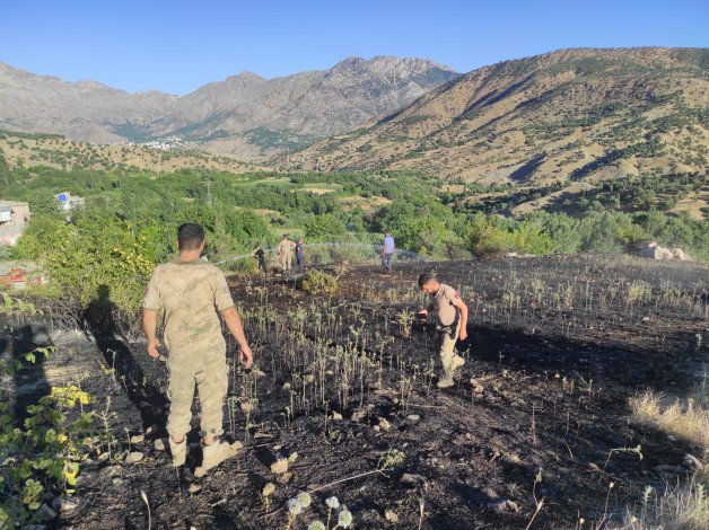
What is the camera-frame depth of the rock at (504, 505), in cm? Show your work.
Edge pixels: (488, 506), (519, 506)
Physical size across the line of sight: about 21.2 cm
Apparent size = 519 - 488 = 31 px
Focal length: about 460 px
Depth = focal length * physical size / apparent size = 460 * 21.2 / 31 = 314.6 cm
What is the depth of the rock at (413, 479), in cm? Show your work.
Edge pixels: (400, 478), (425, 480)
Physical size across the line of sight: about 18.5 cm
Apparent size = sqrt((425 - 400)^2 + (480 - 478)^2) = 25 px
Depth = focal length * physical size / apparent size = 460 * 18.5 / 25 = 340.4 cm
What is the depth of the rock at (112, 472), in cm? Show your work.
Edge pixels: (101, 474), (123, 468)
Physical size across the line of sight: about 17.1 cm
Apparent size = sqrt((123 - 101)^2 + (474 - 468)^2) = 23 px
Depth = focal length * physical size / apparent size = 460 * 17.1 / 23 = 342.0 cm
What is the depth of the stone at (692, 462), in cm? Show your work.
Edge pixels: (684, 457), (703, 469)
Physical size across the line of sight: about 19.1 cm
Apparent size = sqrt((703 - 684)^2 + (469 - 457)^2) = 22 px
Depth = focal length * physical size / apparent size = 460 * 19.1 / 22 = 399.4 cm
